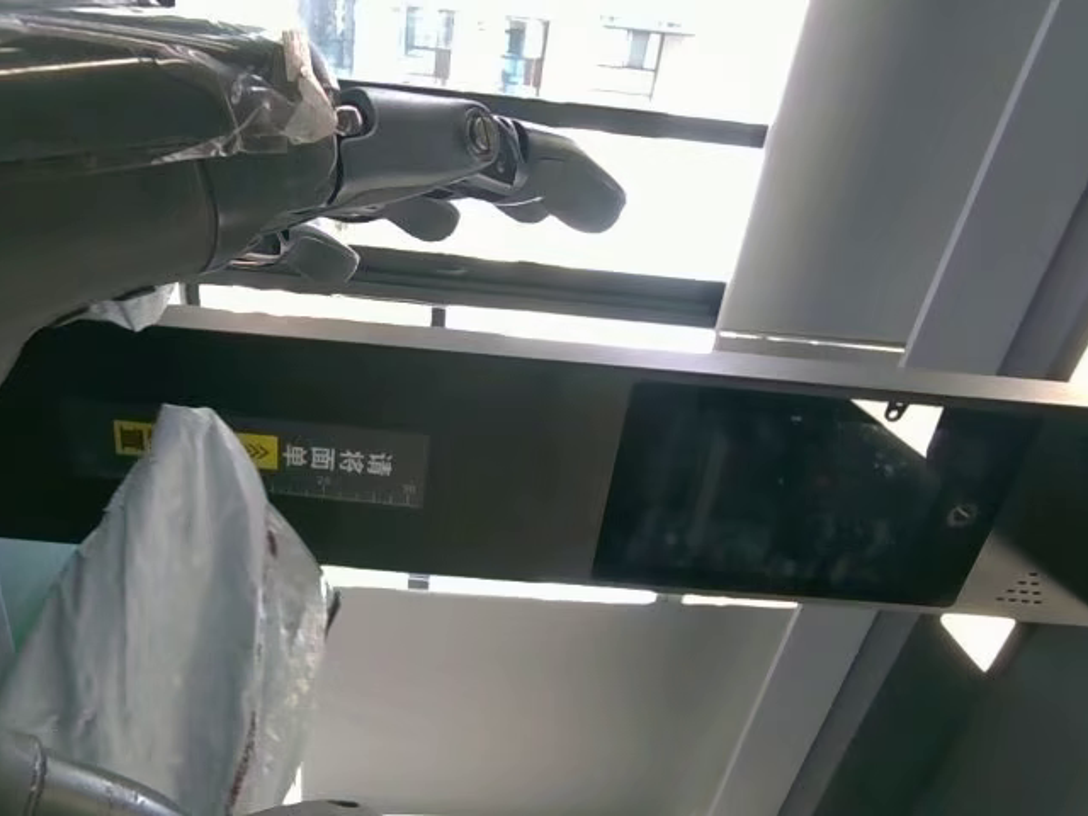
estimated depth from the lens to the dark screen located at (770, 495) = 42.9 centimeters
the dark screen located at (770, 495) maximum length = 23.3 centimeters
